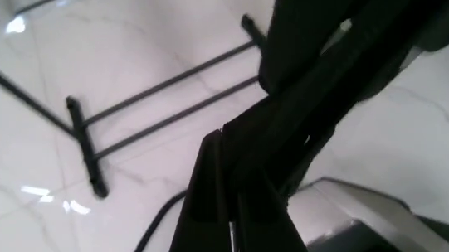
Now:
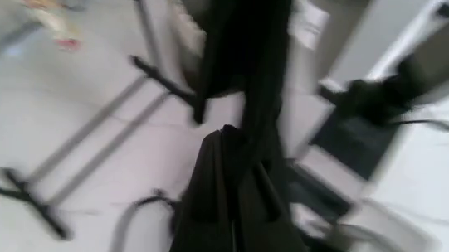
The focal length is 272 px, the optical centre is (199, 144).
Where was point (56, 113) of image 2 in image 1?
[140, 56]
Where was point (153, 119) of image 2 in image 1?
[243, 97]
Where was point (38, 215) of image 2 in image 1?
[82, 160]
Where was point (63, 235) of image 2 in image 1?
[99, 193]
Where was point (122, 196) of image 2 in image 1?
[177, 174]
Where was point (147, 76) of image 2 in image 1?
[252, 43]
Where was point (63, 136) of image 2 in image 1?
[138, 84]
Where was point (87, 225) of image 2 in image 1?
[128, 192]
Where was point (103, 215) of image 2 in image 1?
[149, 187]
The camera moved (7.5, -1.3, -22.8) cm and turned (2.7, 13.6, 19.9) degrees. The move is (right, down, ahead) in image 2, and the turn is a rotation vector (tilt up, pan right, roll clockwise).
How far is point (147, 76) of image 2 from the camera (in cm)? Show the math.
Same point in image 1: (252, 43)
Lens distortion: small
Corrected for the turn = (252, 43) rotated by (-2.7, -13.6, -19.9) degrees = (153, 57)
Disparity in y = 57 - 76 = -19 px
Pixels from centre = 57 - 144 = -87 px
Depth = (focal length * move down - pixels from centre * move ahead) / disparity = (272 * (-1.3) - (-87) * (-22.8)) / (-19) = (-353.6 - 1983.6) / (-19) = -2337.2 / (-19) = 123.0 cm
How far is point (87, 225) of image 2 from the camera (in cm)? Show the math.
Same point in image 1: (128, 192)
Lens distortion: small
Corrected for the turn = (128, 192) rotated by (-2.7, -13.6, -19.9) degrees = (79, 245)
Disparity in y = 245 - 225 = 20 px
Pixels from centre = 245 - 144 = 101 px
Depth = (focal length * move down - pixels from centre * move ahead) / disparity = (272 * (-1.3) - 101 * (-22.8)) / 20 = (-353.6 - (-2302.8)) / 20 = 1949.2 / 20 = 97.5 cm
